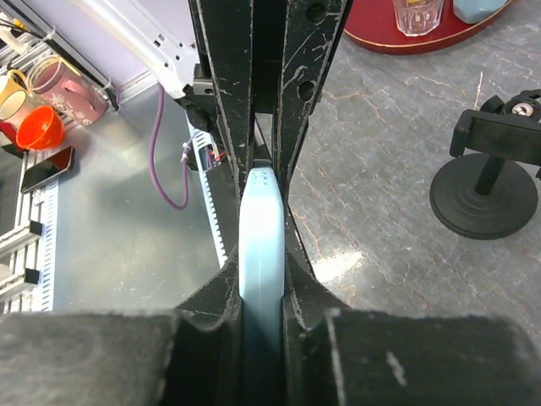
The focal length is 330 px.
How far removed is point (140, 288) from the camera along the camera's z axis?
0.537 meters

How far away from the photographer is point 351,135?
0.509 m

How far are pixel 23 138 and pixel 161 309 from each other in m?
0.578

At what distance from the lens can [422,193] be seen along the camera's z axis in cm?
43.5

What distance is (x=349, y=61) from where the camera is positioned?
0.569 m

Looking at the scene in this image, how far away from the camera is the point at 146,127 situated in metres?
0.701

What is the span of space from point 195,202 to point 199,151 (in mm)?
104

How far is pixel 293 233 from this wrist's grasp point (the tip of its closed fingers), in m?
0.331

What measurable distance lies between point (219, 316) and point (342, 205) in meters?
0.413

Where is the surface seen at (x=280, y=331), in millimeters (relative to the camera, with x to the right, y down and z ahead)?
(3, 34, 87)

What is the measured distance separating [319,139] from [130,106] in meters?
0.471

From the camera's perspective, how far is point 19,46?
69.1 cm

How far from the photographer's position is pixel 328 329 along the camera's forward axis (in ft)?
0.131

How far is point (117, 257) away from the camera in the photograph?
58.3 cm

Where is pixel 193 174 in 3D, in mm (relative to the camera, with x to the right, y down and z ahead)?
(-135, -52, 596)

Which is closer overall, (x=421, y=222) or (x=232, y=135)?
(x=232, y=135)

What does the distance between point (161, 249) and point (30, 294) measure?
0.997 ft

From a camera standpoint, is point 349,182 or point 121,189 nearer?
point 349,182

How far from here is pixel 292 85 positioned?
0.146 m

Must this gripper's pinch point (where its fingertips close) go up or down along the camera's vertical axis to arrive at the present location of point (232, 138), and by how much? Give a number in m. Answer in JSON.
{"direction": "up", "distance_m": 0.052}

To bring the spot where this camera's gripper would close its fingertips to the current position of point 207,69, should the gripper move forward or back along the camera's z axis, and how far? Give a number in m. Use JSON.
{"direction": "forward", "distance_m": 0.041}

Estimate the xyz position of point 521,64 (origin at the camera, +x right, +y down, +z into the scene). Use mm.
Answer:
(351, -193, 454)

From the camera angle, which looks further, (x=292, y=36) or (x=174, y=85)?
(x=174, y=85)

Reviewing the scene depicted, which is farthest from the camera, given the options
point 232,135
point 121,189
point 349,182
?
point 121,189

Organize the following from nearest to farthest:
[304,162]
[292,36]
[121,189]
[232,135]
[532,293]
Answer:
[292,36] → [232,135] → [532,293] → [304,162] → [121,189]

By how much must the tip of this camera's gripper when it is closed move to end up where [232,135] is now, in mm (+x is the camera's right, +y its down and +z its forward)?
(-16, -53, 9)

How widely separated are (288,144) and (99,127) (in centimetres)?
74.5
